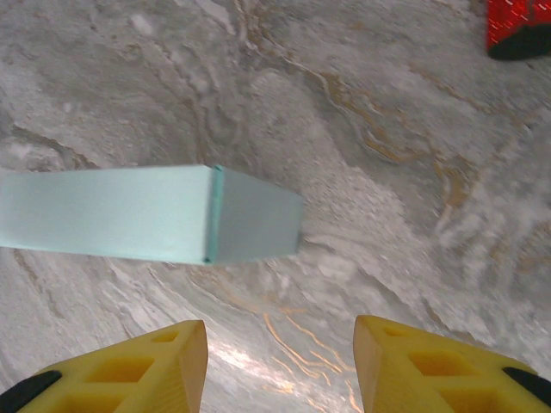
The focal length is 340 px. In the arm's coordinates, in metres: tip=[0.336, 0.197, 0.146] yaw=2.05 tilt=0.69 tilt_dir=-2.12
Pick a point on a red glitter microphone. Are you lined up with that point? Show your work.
Red glitter microphone: pixel (519, 23)
Going straight down, the gripper lands at: (361, 287)
Error right in the image ≈ 0.086 m
Error up in the image ≈ 0.127 m
Image right, in the arm's axes = (cos(yaw), sin(yaw)) = (cos(2.05), sin(2.05)) = (-0.461, 0.887)
Image up, in the arm's axes = (-sin(yaw), cos(yaw)) = (-0.887, -0.461)
Move = error right * image right + error up * image up = 0.086 * (-0.461, 0.887) + 0.127 * (-0.887, -0.461) = (-0.152, 0.018) m
Target = tip + move = (0.336, 0.197) + (-0.152, 0.018) = (0.184, 0.215) m
Length of the move = sqrt((-0.152)^2 + 0.018^2) = 0.153 m
Lined up (within 0.02 m)? 0.153 >= 0.02, so no
